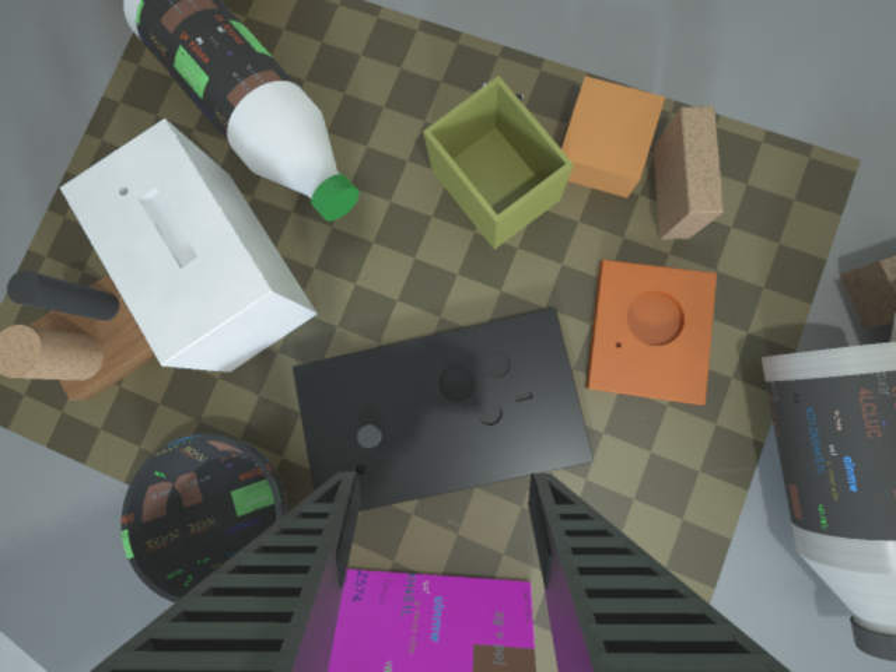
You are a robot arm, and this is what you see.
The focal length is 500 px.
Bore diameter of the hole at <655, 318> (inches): 1.5
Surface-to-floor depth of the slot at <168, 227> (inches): 0.2
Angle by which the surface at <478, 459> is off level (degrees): 0
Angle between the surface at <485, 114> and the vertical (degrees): 0
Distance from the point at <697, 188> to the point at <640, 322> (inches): 3.6
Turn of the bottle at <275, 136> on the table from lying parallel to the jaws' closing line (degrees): 49
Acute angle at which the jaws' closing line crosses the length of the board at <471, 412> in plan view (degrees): 13
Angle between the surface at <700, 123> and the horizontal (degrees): 0
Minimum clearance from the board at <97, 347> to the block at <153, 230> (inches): 0.3
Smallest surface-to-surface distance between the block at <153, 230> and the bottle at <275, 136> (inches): 0.7
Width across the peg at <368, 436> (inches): 0.6
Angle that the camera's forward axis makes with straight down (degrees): 8
